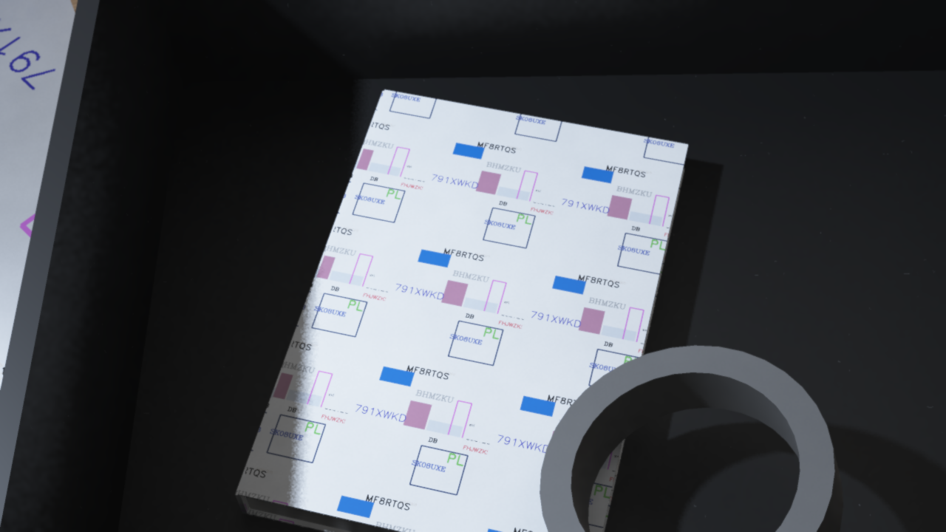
### distance camera the book @ (463, 320)
Answer in centimetres.
57 cm

### What distance is the spot at (484, 19) from the camera at? Answer in centimetres.
63 cm

### What's the z-distance of the spot at (332, 202) from the camera? Answer in centimetres.
62 cm

### Estimate the true distance between the book @ (463, 320) and the spot at (314, 7). Answer in centimetres.
15 cm

### Where along the depth axis is the spot at (314, 7), counting from the camera? Answer in centimetres.
62 cm

### Estimate, in the real 3D scene, the distance from the spot at (584, 130) to the spot at (66, 26). Answer in centimetres.
25 cm

### distance from camera to the spot at (66, 26)? Answer in centimetres.
69 cm

### i need the depth for the spot at (882, 485)
Answer in centimetres.
55 cm

